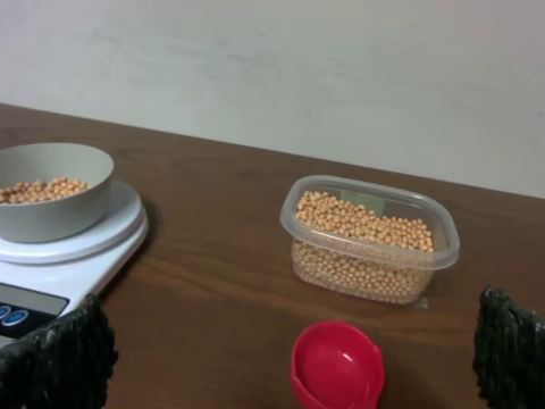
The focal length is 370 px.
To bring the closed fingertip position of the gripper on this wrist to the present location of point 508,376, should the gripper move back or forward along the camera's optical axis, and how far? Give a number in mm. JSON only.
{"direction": "back", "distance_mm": 21}

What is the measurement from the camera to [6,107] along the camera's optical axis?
70.9 centimetres

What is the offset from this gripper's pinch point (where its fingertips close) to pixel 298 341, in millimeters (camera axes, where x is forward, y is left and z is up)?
(161, -14, -61)

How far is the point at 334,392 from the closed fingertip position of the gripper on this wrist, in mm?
188

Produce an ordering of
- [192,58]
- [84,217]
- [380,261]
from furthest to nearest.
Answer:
[192,58]
[84,217]
[380,261]

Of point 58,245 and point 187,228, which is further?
point 187,228

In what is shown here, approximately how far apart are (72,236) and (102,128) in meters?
0.38

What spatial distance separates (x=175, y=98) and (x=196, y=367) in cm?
47.0

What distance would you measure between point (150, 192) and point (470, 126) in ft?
1.55

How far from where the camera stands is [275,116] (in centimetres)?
59.9

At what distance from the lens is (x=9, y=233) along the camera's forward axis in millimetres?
302

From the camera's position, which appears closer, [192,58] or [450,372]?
[450,372]

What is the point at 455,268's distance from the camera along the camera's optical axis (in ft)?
1.29

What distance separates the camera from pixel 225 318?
12.26 inches

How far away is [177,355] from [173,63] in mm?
469

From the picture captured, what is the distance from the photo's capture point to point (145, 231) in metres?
0.38

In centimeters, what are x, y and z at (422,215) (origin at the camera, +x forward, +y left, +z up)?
(37.3, -15.5, -1.1)

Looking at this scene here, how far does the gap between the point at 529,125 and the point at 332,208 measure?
0.38 m

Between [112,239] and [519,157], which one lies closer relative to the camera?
[112,239]

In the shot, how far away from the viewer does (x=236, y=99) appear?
599 millimetres

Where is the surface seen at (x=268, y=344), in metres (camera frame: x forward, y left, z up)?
(0.292, 0.003, -0.111)

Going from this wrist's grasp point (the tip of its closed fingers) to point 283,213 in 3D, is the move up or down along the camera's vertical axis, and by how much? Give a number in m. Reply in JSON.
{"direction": "up", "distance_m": 0.027}

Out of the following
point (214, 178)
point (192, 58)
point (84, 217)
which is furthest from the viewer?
point (192, 58)

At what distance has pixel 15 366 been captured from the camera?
7.0 centimetres

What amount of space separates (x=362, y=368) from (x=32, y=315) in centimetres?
24.5

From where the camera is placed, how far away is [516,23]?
47.2 centimetres

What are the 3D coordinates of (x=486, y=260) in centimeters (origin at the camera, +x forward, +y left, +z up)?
(41.2, -24.6, -6.5)
